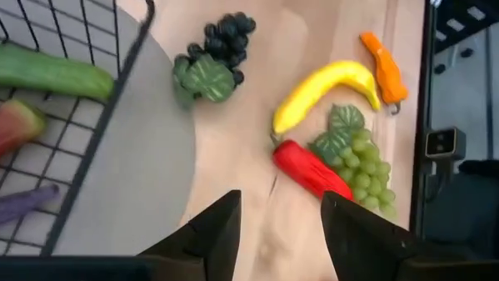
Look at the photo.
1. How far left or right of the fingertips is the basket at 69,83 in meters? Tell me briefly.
Approximately 0.185m to the left.
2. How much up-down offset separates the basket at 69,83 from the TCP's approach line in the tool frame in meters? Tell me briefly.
Roughly 0.031m up.
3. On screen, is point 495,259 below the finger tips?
Yes.
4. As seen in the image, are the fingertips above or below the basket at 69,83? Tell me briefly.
The fingertips appear below the basket at 69,83 in the image.
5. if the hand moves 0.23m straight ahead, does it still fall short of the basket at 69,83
no
